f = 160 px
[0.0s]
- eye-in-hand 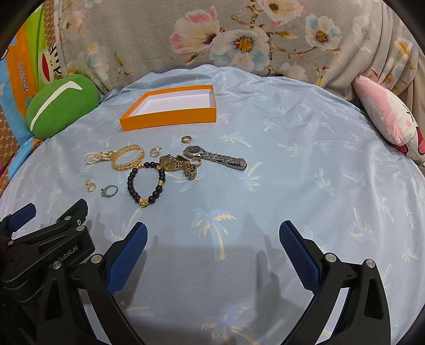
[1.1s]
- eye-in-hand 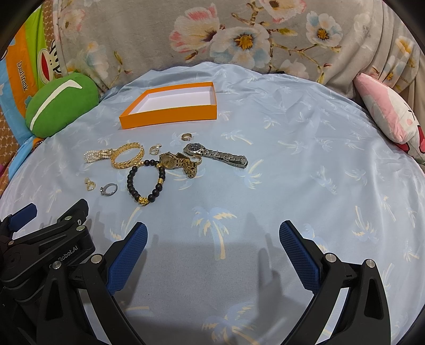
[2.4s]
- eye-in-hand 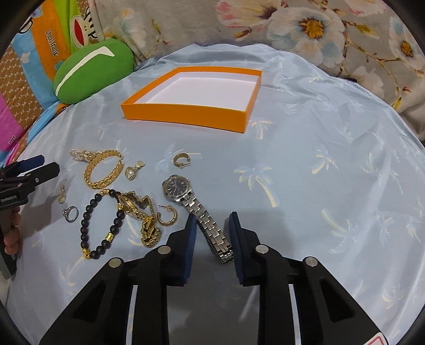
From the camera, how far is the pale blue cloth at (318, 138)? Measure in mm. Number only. 190
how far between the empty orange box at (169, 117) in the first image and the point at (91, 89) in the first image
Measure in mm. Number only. 522
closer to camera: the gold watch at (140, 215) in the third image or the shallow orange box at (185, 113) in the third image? gold watch
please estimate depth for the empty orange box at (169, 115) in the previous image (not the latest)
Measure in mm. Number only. 297
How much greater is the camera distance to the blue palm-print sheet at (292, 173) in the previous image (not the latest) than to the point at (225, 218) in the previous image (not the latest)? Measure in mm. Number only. 42
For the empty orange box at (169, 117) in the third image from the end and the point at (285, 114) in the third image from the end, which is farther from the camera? point at (285, 114) in the third image from the end
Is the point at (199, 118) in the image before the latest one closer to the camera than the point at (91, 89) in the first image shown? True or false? True
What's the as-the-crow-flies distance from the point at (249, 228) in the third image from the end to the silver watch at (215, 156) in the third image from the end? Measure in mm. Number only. 113
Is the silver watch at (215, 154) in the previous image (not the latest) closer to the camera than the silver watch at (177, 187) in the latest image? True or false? False
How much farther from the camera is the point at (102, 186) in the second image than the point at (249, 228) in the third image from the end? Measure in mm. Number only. 40
